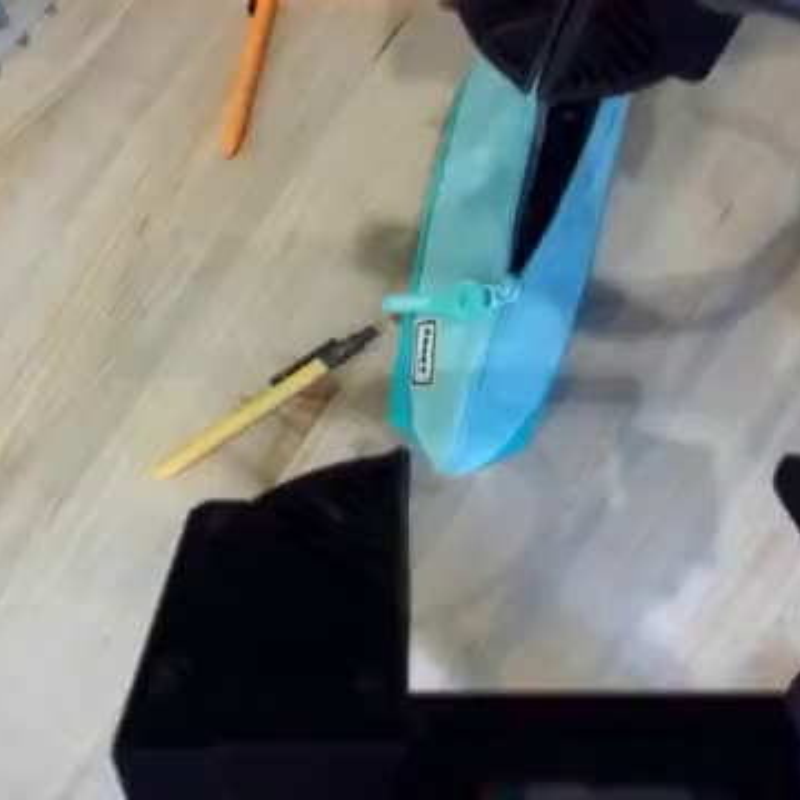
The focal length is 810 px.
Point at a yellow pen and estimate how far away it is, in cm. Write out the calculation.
Pixel: (336, 352)
Edges: (154, 473), (372, 327)
Size in pixels = √((372 - 154)² + (473 - 327)²) = 262 px
Real size ≈ 14.4 cm
Depth = focal length × real size / size in pixels = 810 × 14.4 / 262 = 44.5 cm
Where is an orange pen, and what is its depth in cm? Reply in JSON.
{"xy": [252, 76], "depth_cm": 45.6}
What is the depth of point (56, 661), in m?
0.448
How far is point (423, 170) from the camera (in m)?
0.453
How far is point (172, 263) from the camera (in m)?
0.458
